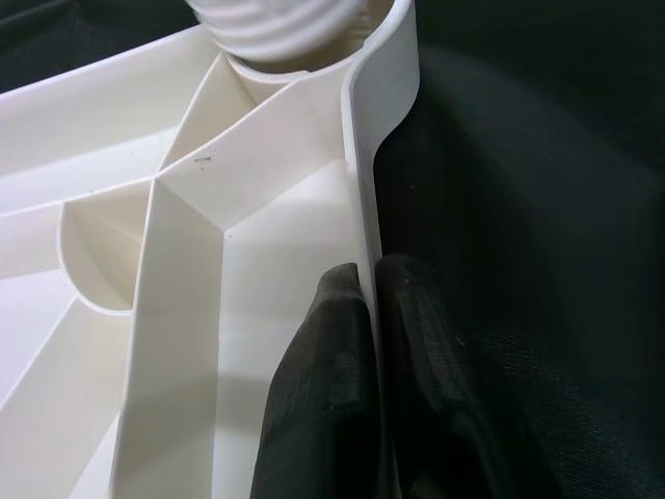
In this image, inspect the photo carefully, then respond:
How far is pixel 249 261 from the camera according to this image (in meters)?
0.14

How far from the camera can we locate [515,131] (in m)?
0.14

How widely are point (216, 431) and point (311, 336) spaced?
7.5 cm

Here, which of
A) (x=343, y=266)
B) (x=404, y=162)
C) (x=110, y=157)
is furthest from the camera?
(x=110, y=157)

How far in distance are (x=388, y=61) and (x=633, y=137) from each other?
0.08 m

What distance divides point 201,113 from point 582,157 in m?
0.12

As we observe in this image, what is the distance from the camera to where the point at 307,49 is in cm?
11.3

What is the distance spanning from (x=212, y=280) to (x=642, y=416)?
124 mm

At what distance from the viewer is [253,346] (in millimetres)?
127

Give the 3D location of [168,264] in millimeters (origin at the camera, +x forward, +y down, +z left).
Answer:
(126, 3, 50)

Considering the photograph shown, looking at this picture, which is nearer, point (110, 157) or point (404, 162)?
point (404, 162)

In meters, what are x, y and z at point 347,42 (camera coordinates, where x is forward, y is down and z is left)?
(0.113, -0.057, -0.003)

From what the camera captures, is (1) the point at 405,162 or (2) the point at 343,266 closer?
(2) the point at 343,266

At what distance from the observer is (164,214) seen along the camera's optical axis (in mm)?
130

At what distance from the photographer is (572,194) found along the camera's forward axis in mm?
124

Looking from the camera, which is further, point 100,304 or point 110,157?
point 110,157

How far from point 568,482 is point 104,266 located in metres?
0.14

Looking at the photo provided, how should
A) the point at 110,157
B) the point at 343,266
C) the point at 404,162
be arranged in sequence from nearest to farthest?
the point at 343,266 → the point at 404,162 → the point at 110,157

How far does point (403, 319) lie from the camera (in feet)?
0.22

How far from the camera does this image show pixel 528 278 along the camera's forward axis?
118 millimetres

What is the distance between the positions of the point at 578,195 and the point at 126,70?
0.563 ft

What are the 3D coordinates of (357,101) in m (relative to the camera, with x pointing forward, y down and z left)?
(0.114, -0.041, -0.006)

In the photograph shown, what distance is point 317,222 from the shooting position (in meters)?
0.14
